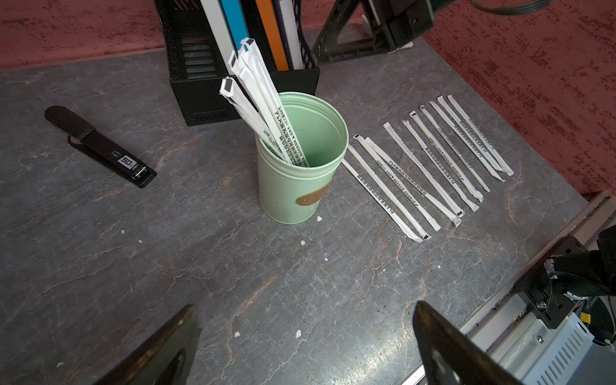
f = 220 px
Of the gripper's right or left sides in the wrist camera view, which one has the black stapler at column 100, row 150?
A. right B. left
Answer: B.
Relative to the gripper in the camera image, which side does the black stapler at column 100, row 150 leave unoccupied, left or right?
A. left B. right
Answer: B.
